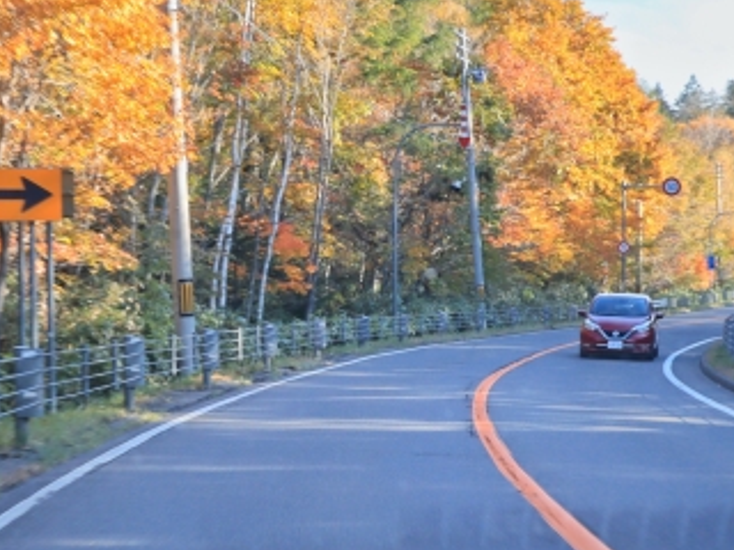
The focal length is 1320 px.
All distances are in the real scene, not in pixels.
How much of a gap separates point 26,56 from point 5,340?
7.19 m

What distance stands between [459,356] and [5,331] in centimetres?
1211

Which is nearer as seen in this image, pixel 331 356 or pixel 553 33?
pixel 331 356

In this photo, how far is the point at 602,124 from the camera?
209 feet

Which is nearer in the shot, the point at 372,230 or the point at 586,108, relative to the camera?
the point at 372,230

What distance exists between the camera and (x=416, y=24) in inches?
1882

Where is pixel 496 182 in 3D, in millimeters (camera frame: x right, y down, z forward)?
(5423, -3903, 55288)

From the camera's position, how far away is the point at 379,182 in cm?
4832

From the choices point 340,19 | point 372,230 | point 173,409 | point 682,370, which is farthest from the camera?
point 372,230

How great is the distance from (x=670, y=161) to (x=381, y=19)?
107 feet

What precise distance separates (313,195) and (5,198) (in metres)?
28.9

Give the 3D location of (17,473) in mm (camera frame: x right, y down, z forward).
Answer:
(-3155, 1785, 11945)

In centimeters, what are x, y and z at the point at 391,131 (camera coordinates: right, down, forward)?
(89, -530, 4862)

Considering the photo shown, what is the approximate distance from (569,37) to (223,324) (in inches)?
1424

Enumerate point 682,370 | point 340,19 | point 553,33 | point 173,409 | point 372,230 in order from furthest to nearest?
point 553,33 → point 372,230 → point 340,19 → point 682,370 → point 173,409

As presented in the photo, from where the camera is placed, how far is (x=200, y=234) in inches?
1478

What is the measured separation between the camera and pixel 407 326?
43.2m

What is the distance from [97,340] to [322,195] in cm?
1435

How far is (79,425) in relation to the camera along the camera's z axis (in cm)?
1555

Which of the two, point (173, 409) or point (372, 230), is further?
point (372, 230)

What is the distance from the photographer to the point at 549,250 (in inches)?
2341

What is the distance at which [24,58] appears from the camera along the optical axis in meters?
20.5

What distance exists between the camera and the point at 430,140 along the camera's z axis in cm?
5059
